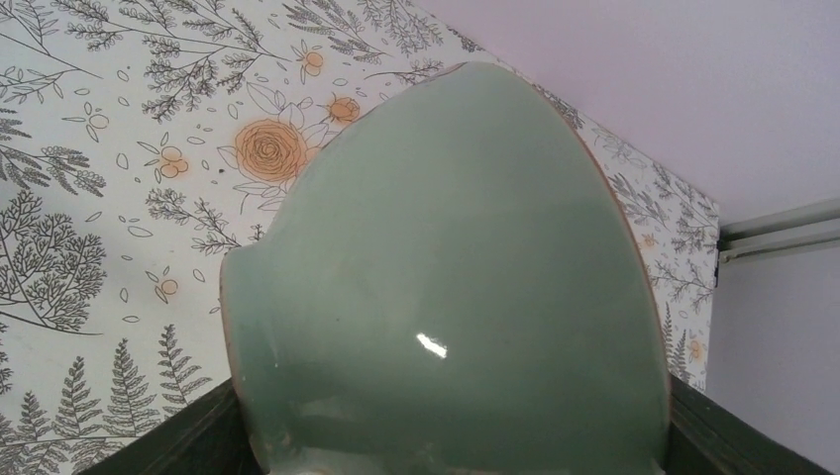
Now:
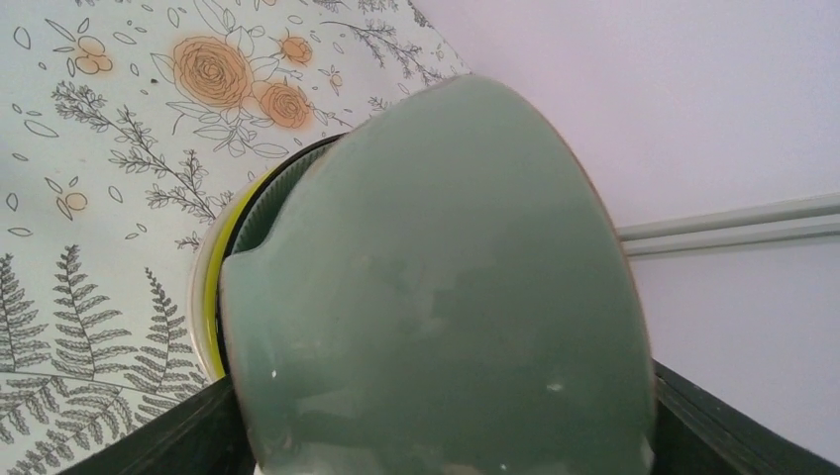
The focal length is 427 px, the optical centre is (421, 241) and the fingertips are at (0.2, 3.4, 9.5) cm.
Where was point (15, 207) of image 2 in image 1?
[126, 299]
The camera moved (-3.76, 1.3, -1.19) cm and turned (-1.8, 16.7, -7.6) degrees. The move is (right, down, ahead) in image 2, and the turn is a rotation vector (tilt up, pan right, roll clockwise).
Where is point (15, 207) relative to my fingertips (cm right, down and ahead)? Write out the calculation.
In image 1: (126, 299)
Lens distortion: small
With the camera's turn undone = (126, 299) rotated by (1.8, -16.7, 7.6) degrees = (-118, 240)
Parallax in x = -118 − 15 = -133 px
Pixels from centre = -118 − 421 = -539 px
Depth = (focal length × move right − pixels from centre × move ahead) ÷ parallax = (427 × (-3.76) − (-539) × (-1.19)) ÷ (-133) = (-1605.52 − 641.41) ÷ (-133) = -2246.93 ÷ (-133) = 16.9 cm
Right of the camera ≈ -16.3 cm
Down from the camera ≈ -1.4 cm
Offset = (right, down, depth) − fingertips = (-16.3, -1.4, 16.9) − (0.2, 3.4, 9.5) = (-16.5, -4.8, 7.4) cm
Would closing now pinch that exact spot? no
